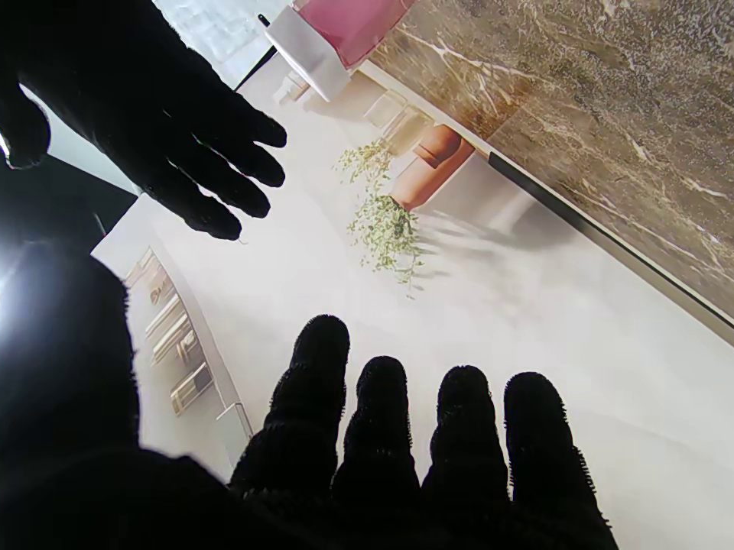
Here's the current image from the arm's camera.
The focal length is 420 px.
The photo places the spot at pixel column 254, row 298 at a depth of 82.6 centimeters.
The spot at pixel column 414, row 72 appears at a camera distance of 57.2 centimeters.
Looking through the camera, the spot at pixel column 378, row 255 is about 73.5 centimeters away.
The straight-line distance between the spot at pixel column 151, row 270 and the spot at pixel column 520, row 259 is 84.3 centimeters.
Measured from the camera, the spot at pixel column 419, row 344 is 65.5 centimeters away.
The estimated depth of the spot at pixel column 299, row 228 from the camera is 83.6 centimeters.
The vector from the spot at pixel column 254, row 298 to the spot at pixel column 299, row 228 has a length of 16.6 centimeters.
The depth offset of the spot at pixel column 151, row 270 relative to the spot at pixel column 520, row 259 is 37.6 centimeters.
